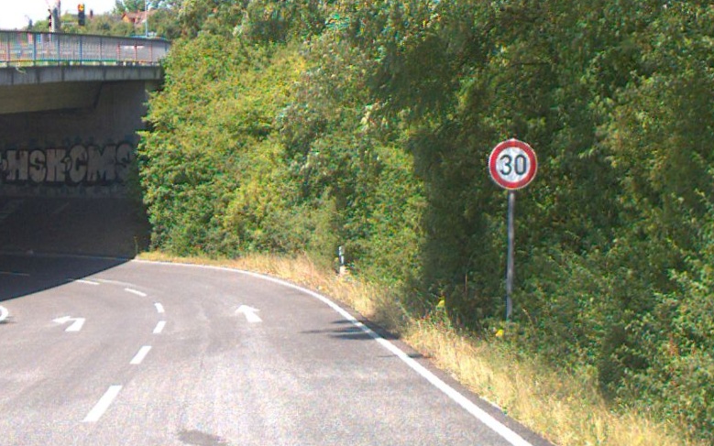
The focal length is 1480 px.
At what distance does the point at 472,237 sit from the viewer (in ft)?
74.2

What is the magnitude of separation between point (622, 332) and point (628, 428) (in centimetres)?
312

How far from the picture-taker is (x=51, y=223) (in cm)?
5722

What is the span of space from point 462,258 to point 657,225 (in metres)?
8.52

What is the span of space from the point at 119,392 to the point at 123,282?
26.8 meters

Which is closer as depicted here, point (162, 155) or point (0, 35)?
point (0, 35)

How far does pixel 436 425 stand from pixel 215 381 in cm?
440

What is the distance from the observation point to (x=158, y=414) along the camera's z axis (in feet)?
42.4

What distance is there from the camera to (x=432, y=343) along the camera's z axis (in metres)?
19.3

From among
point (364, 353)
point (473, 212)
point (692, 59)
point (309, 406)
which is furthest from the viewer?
point (473, 212)

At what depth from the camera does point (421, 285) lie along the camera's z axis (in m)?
25.4

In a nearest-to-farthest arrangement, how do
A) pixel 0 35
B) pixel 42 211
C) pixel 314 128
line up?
1. pixel 314 128
2. pixel 0 35
3. pixel 42 211

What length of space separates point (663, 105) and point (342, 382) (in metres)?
4.16

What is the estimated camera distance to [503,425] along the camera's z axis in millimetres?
12003

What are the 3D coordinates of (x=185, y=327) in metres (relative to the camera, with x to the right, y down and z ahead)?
(-2.94, 1.71, 25.30)

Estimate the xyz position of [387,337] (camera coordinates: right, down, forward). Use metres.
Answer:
(0.41, 1.55, 21.17)

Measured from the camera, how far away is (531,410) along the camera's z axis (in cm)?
1256

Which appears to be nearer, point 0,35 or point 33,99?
point 0,35

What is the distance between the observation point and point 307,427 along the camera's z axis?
11.9 metres

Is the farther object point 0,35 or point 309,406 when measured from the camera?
point 0,35

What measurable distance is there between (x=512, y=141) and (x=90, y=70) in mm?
32666

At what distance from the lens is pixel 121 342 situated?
72.1 ft

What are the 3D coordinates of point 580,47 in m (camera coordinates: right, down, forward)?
(2.33, -1.77, 16.02)
